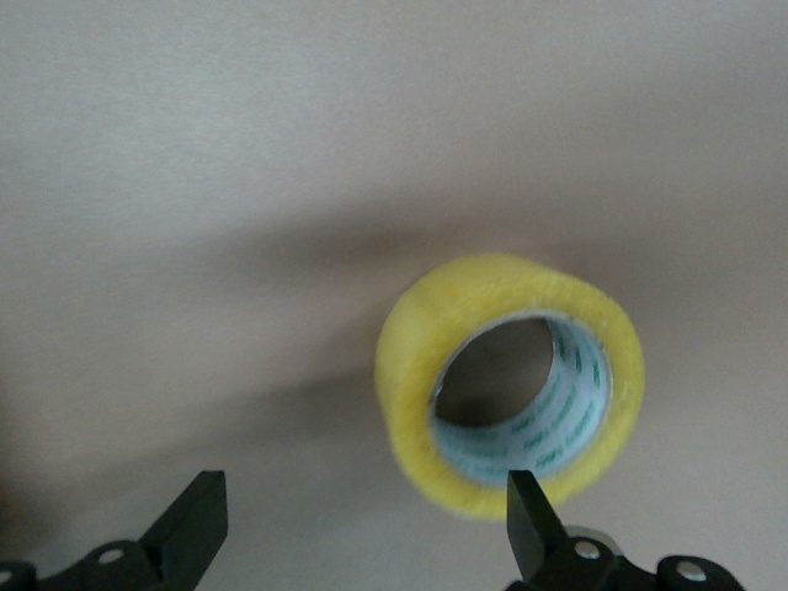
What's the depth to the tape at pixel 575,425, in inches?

The camera is 8.4 in from the tape at pixel 575,425.

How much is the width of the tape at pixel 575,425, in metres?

I'd estimate 0.109 m.

